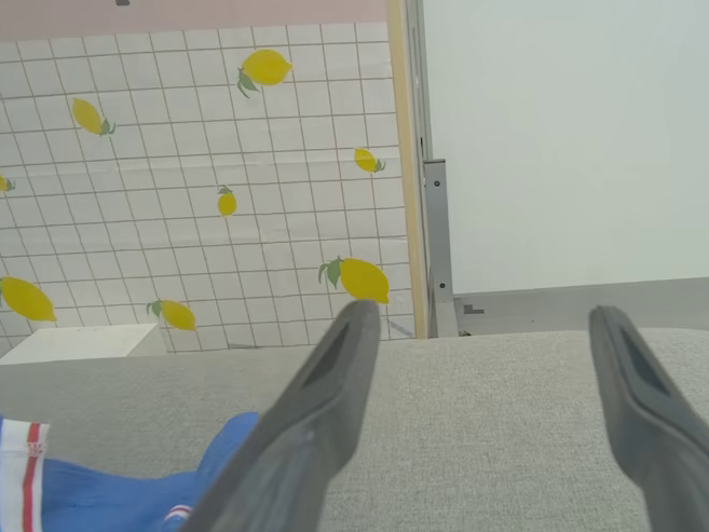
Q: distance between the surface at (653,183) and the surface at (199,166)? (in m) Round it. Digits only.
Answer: 0.84
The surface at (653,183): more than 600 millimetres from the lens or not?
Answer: Yes.
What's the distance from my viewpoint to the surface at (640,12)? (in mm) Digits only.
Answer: 869
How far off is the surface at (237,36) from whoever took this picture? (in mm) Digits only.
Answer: 824
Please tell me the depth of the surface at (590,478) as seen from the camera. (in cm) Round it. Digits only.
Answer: 27
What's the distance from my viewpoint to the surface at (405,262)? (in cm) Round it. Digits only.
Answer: 93
